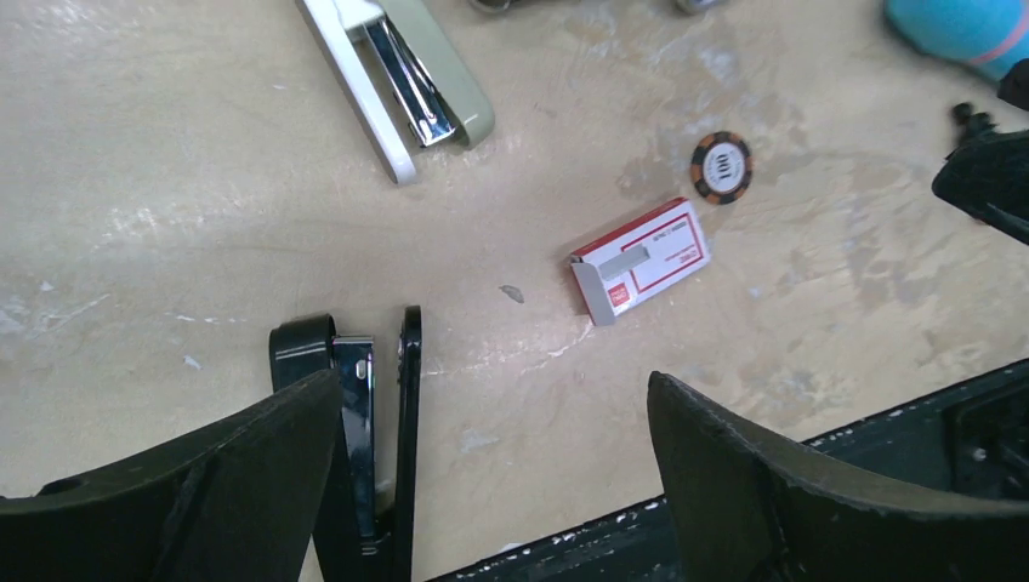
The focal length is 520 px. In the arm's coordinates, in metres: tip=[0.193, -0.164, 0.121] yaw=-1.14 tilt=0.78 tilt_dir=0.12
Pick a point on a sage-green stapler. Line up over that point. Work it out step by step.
Sage-green stapler: pixel (401, 85)
Going straight down, the gripper lands at: (436, 320)
Error right in the picture ≈ -0.017 m
Error up in the picture ≈ 0.101 m
Picture right, in the arm's axes = (cos(yaw), sin(yaw)) = (cos(-1.14), sin(-1.14)) = (0.418, -0.909)
Picture up, in the arm's axes = (-sin(yaw), cos(yaw)) = (0.909, 0.418)
Move = error right · picture right + error up · picture up = -0.017 · (0.418, -0.909) + 0.101 · (0.909, 0.418) = (0.085, 0.058) m
Goal = tip + move = (0.193, -0.164) + (0.085, 0.058) = (0.278, -0.106) m
Distance to move = √(0.085² + 0.058²) = 0.103 m
Already lined up (within 0.02 m)? 0.103 ≥ 0.02, so no
